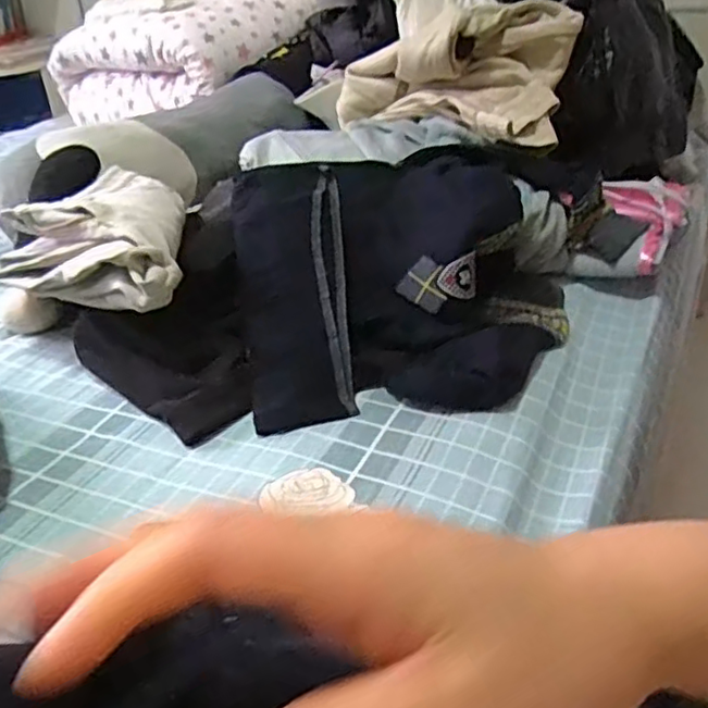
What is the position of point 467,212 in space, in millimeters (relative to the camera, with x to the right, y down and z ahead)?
(134, -167, 815)

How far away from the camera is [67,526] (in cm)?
61.7

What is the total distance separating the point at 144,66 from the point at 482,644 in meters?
1.555

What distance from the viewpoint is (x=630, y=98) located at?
1.061m

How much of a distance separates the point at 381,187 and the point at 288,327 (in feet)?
0.737

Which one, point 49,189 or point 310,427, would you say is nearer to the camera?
point 310,427

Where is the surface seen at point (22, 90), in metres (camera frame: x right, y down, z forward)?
(-1.058, -0.839, 2.216)

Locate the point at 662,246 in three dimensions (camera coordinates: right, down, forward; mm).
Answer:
(412, -144, 915)

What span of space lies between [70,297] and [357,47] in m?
0.718

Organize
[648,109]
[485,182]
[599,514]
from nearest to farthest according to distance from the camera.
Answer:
1. [599,514]
2. [485,182]
3. [648,109]

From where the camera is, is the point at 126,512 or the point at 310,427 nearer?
the point at 126,512

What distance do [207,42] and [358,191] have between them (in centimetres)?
75.1

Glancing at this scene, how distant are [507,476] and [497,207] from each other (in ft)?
1.100

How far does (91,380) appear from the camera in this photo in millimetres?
810

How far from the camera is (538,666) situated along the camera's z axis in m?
0.161

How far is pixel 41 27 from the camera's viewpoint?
7.234ft

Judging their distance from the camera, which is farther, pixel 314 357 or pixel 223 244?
pixel 223 244

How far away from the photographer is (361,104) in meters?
1.043

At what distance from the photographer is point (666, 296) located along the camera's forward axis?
94.2 centimetres

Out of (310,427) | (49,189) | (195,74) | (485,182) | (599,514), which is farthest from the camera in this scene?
(195,74)

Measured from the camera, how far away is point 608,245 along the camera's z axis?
91.7cm

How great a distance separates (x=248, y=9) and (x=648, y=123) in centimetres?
92.0

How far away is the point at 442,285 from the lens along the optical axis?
0.782m
